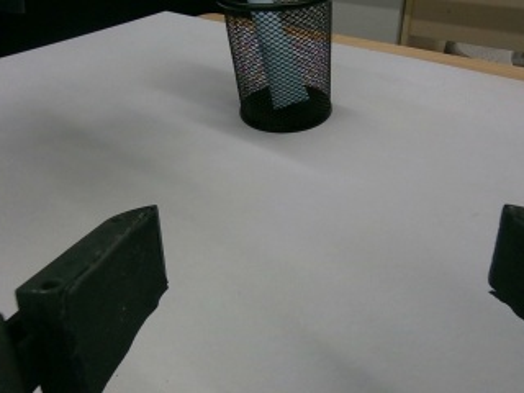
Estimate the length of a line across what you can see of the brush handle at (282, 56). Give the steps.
Physical size ≈ 2.3 cm
Opposite edges: (263, 61), (294, 53)
Size in pixels = √((294 − 263)² + (61 − 53)²) = 32 px
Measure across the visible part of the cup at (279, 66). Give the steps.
Physical size ≈ 7.5 cm
Opposite edges: (234, 66), (329, 66)
Size in pixels = 329 − 234 = 95 px
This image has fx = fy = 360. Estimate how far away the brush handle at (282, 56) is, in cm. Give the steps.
Distance = focal length × physical size / size in pixels = 360 × 2.3 / 32 = 25.9 cm
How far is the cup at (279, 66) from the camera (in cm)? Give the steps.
Distance = focal length × physical size / size in pixels = 360 × 7.5 / 95 = 28.4 cm
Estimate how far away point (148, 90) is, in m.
0.37
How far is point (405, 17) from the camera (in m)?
1.37
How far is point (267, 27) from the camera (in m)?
0.24
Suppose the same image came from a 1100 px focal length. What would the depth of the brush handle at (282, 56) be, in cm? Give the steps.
Distance = focal length × physical size / size in pixels = 1100 × 2.3 / 32 = 79.1 cm
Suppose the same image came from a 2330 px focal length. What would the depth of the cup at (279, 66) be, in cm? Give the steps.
Distance = focal length × physical size / size in pixels = 2330 × 7.5 / 95 = 183.9 cm
